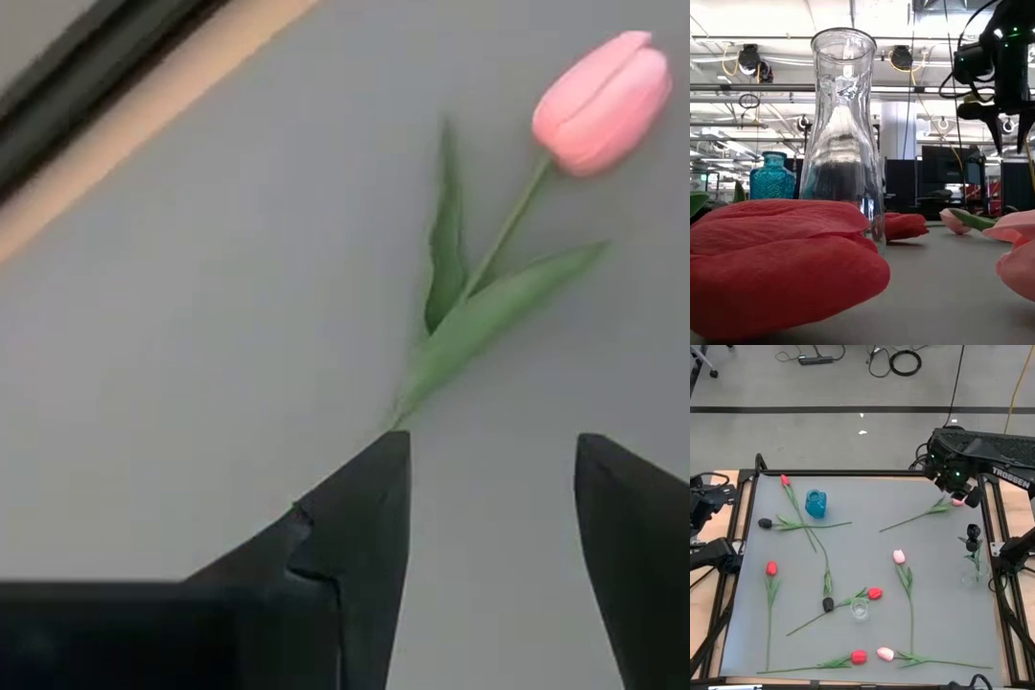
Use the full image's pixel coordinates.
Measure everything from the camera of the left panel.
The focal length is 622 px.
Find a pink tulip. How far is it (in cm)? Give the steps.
Location: (603, 100)
Endpoints: (574, 66), (640, 138)
Span in pixels = √((640 − 574)² + (138 − 66)²) = 98 px
True span ≈ 3.1 cm
Depth = focal length × true span / span in pixels = 622 × 3.1 / 98 = 19.7 cm
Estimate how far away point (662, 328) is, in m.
0.228
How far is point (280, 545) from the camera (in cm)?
6.4
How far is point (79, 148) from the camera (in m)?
0.236
